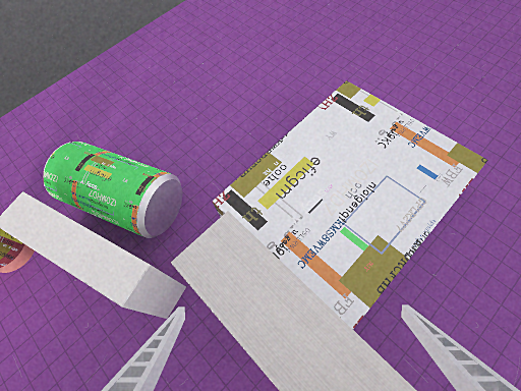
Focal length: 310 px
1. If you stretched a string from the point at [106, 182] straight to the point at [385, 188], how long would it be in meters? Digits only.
0.250
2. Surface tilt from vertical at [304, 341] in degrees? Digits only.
90
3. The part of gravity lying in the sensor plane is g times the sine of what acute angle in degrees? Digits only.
27
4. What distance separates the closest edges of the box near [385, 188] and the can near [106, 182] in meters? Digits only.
0.046
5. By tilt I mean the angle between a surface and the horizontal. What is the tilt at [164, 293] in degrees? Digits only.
90
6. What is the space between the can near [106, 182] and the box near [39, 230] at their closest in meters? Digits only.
0.012
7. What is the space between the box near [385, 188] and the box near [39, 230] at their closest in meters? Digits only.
0.070
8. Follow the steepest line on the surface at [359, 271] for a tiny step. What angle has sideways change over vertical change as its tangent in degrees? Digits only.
90
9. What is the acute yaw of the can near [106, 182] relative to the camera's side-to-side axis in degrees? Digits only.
24
